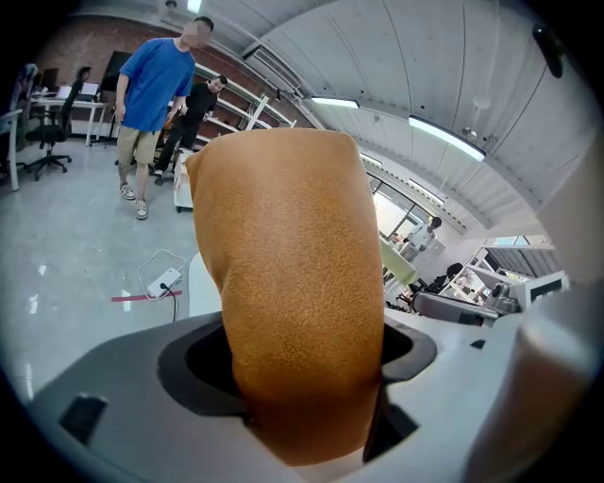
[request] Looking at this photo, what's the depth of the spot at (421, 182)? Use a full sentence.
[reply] The distance from the camera to the spot at (421, 182) is 3.375 metres.
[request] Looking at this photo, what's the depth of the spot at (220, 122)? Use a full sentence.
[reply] The distance from the camera to the spot at (220, 122) is 2.166 metres.
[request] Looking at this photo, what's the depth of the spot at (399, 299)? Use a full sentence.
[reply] The distance from the camera to the spot at (399, 299) is 2.587 metres.
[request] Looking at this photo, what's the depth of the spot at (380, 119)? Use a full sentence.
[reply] The distance from the camera to the spot at (380, 119) is 2.295 metres.
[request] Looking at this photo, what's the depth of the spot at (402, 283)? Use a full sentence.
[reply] The distance from the camera to the spot at (402, 283) is 1.761 metres.
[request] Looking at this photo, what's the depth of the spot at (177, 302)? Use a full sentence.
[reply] The distance from the camera to the spot at (177, 302) is 0.636 metres.
